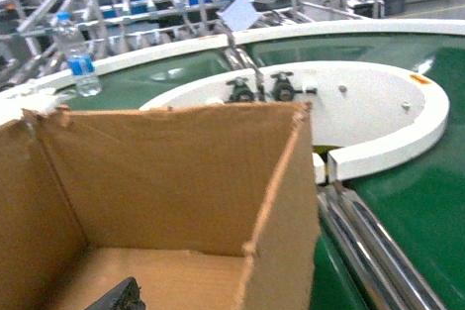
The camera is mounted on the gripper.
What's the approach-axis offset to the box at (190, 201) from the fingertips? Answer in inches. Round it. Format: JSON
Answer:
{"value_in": 12}
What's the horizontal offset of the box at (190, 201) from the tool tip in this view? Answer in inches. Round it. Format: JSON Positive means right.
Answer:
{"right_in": -4}
